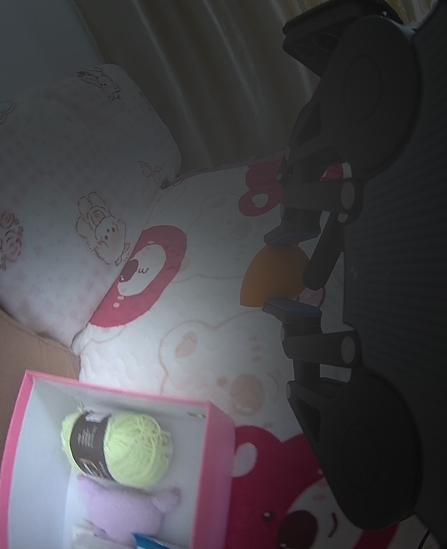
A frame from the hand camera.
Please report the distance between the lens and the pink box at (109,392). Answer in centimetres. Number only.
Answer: 18.3
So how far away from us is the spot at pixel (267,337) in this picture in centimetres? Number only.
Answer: 29.4
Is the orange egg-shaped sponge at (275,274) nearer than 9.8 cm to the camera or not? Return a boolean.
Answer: false
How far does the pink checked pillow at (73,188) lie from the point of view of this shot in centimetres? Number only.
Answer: 35.9
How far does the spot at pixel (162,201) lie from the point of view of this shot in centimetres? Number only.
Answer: 55.2
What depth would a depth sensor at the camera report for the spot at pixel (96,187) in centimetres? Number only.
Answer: 40.3
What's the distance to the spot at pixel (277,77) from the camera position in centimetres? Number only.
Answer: 60.2
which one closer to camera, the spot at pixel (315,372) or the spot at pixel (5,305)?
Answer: spot at pixel (315,372)
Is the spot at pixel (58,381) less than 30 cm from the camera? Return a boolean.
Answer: true
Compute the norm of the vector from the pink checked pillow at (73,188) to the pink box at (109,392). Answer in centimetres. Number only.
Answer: 33.0
